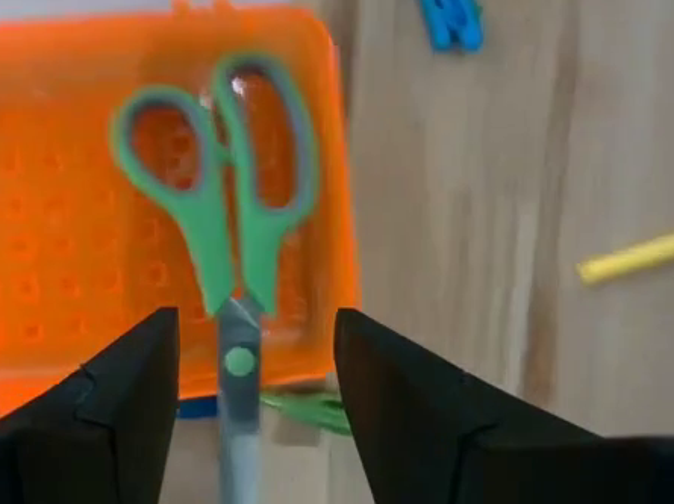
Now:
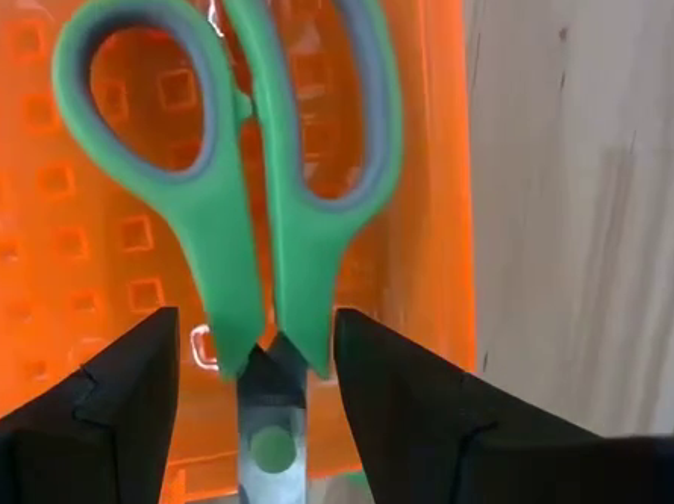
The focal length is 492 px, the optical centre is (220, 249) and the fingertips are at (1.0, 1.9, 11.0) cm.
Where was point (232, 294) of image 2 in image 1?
[213, 262]
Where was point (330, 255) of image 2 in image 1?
[275, 241]
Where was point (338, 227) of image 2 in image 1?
[280, 223]
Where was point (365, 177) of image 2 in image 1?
[296, 195]
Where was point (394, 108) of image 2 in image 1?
[310, 157]
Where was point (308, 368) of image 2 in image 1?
[257, 314]
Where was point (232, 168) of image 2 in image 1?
[215, 189]
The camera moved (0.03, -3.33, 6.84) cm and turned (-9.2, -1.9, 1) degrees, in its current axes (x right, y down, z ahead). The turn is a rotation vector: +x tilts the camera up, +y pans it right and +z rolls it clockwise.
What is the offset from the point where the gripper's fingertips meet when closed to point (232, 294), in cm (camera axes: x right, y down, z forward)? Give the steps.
In image 1: (213, 262)
Lens distortion: small
Without the rotation = (213, 262) rotated by (9.2, 1.9, -1) degrees = (229, 183)
Disparity in y = 183 − 294 = -111 px
Pixels from centre = 183 − 249 = -66 px
Depth = (focal length × move down − pixels from centre × move ahead) ÷ disparity = (492 × (-3.33) − (-66) × 6.84) ÷ (-111) = (-1638.36 − (-451.44)) ÷ (-111) = -1186.92 ÷ (-111) = 10.7 cm
Right of the camera = (x − centre x) × depth ÷ focal length = (232 − 220) × 10.7 ÷ 492 = 0.3 cm
Down from the camera = (y − centre y) × depth ÷ focal length = (294 − 249) × 10.7 ÷ 492 = 1.0 cm
Offset = (right, down, depth) − fingertips = (0.3, 1.0, 10.7) − (1.0, 1.9, 11.0) = (-0.7, -0.9, -0.3) cm
Would the fingertips close on that exact spot? yes
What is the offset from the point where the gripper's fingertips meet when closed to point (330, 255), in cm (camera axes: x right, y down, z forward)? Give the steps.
In image 1: (275, 241)
Lens distortion: small
Without the rotation = (275, 241) rotated by (9.2, 1.9, -1) degrees = (292, 160)
Disparity in y = 160 − 255 = -95 px
Pixels from centre = 160 − 249 = -89 px
Depth = (focal length × move down − pixels from centre × move ahead) ÷ disparity = (492 × (-3.33) − (-89) × 6.84) ÷ (-95) = (-1638.36 − (-608.76)) ÷ (-95) = -1029.6 ÷ (-95) = 10.8 cm
Right of the camera = (x − centre x) × depth ÷ focal length = (330 − 220) × 10.8 ÷ 492 = 2.4 cm
Down from the camera = (y − centre y) × depth ÷ focal length = (255 − 249) × 10.8 ÷ 492 = 0.1 cm
Offset = (right, down, depth) − fingertips = (2.4, 0.1, 10.8) − (1.0, 1.9, 11.0) = (1.4, -1.8, -0.2) cm
Would the fingertips close on that exact spot? maybe
